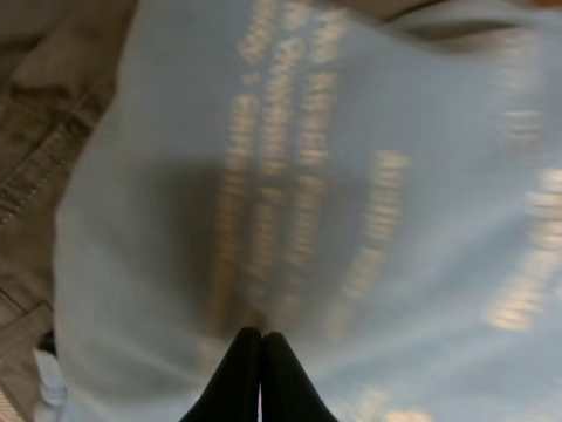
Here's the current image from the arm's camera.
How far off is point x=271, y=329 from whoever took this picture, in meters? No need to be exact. 0.12 meters.
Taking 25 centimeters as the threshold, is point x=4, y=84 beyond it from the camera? No.
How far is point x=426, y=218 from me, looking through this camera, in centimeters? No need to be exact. 12 centimeters.
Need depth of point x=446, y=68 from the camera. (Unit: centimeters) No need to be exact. 11 centimeters.
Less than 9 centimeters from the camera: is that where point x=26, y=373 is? No.
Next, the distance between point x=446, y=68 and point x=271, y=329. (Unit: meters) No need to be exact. 0.09 meters.
